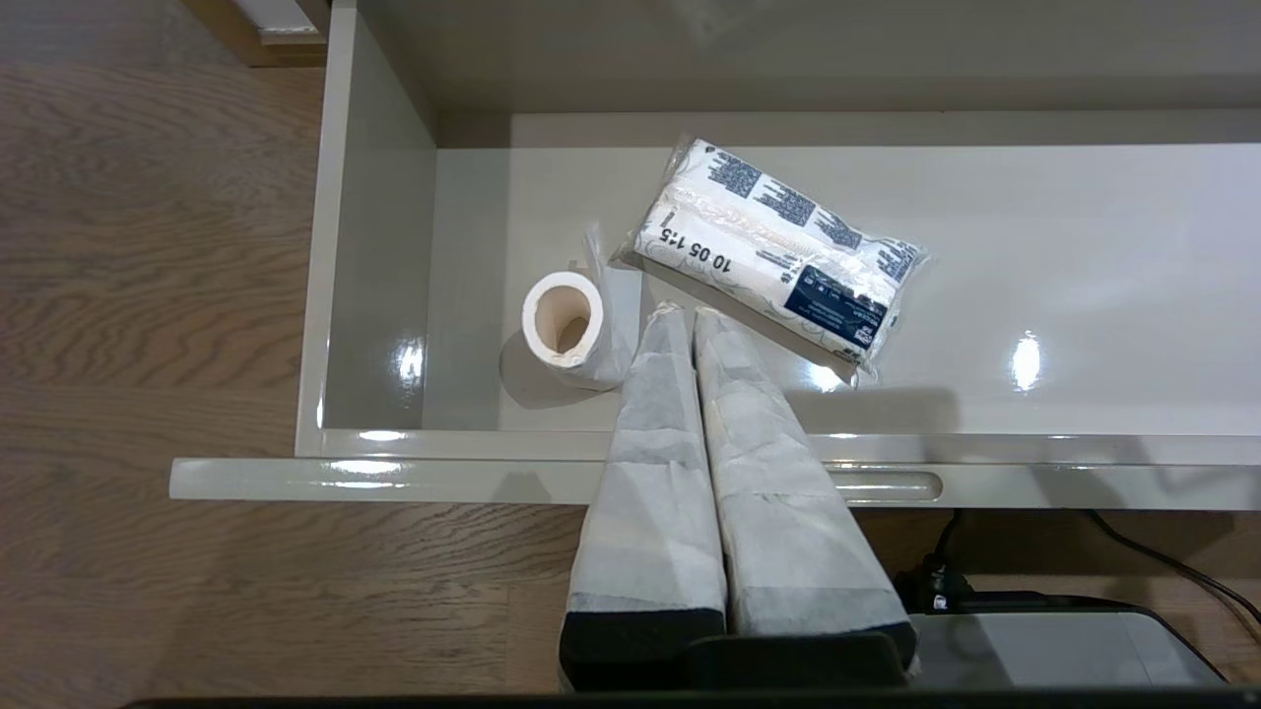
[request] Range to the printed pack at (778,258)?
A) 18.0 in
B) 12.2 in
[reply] A
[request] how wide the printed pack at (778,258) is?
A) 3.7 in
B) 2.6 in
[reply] A
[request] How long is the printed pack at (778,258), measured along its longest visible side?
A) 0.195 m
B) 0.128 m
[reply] A
